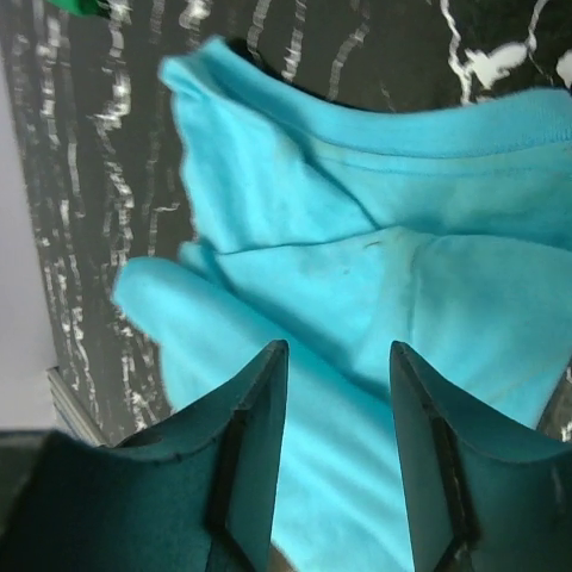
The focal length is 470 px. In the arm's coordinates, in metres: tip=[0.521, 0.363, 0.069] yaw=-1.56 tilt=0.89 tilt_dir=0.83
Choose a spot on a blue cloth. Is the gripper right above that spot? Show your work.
Blue cloth: at (477, 235)
Spot straight below the gripper: (406, 318)
Gap right in the picture ≈ 0.021 m
Gap up in the picture ≈ 0.033 m
Picture right, in the arm's axes = (cos(yaw), sin(yaw)) = (cos(-1.56), sin(-1.56)) = (0.011, -1.000)
Picture up, in the arm's axes = (-sin(yaw), cos(yaw)) = (1.000, 0.011)
Move = gap right × picture right + gap up × picture up = 0.021 × (0.011, -1.000) + 0.033 × (1.000, 0.011) = (0.033, -0.021) m
New position = tip + move = (0.521, 0.363) + (0.033, -0.021) = (0.554, 0.342) m
Distance to move = √(0.033² + (-0.021)²) = 0.039 m
Lined up (within 0.02 m)? 0.039 ≥ 0.02, so no
